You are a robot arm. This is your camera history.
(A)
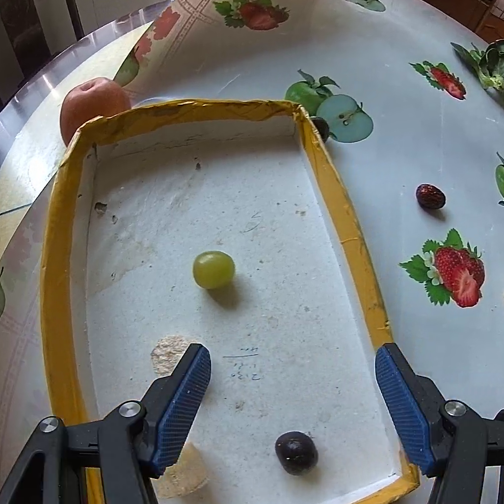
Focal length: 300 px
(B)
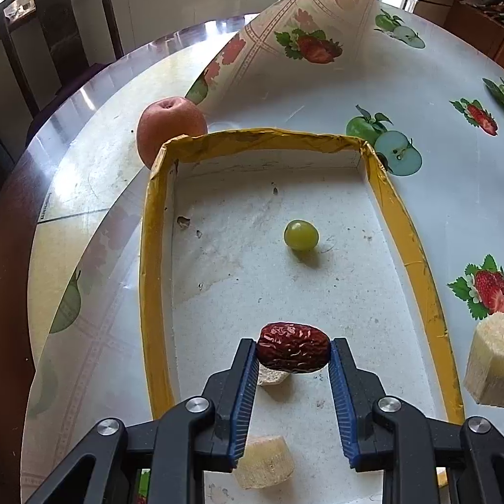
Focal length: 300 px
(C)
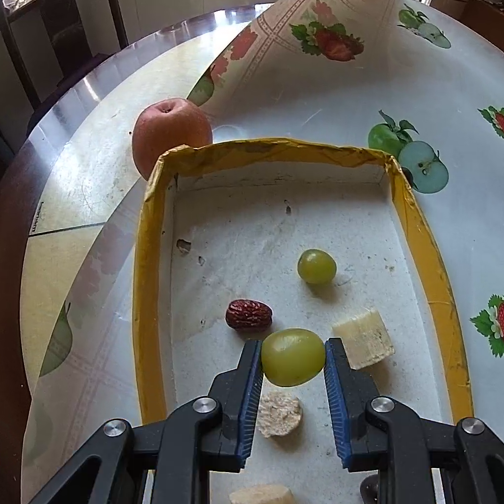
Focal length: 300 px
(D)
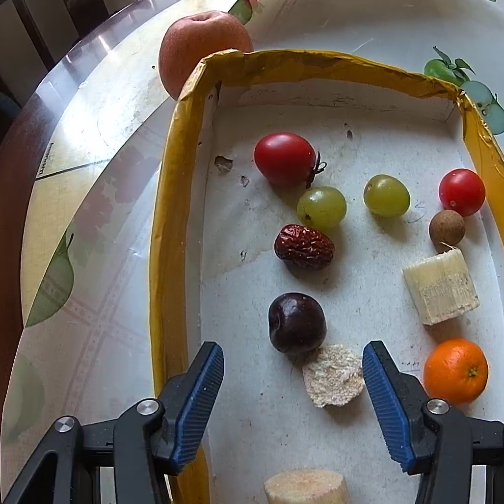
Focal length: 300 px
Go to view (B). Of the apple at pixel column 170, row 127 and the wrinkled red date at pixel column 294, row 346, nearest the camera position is the wrinkled red date.
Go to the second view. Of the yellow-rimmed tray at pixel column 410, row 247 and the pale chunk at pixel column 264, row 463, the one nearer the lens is the pale chunk.
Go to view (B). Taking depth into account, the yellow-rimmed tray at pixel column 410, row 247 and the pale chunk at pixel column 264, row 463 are 18 centimeters apart.
